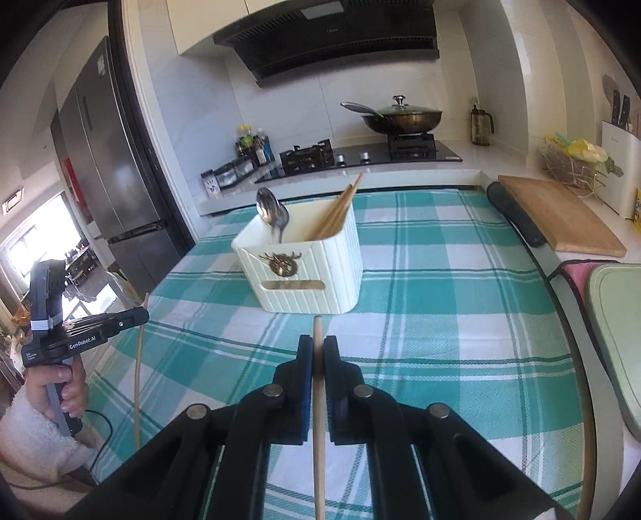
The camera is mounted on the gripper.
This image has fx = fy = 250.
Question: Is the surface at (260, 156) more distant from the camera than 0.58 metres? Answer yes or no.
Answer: yes

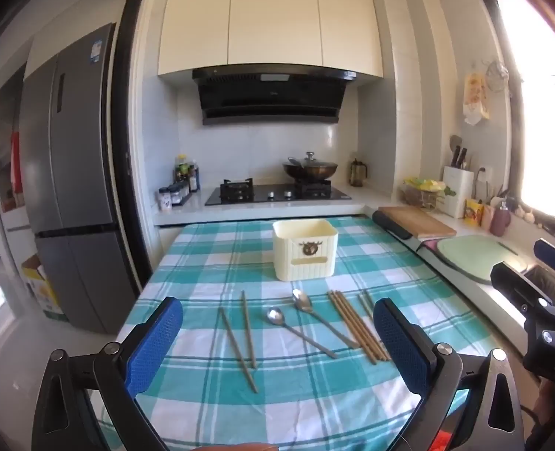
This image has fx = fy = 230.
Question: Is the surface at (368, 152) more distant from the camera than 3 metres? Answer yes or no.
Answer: no

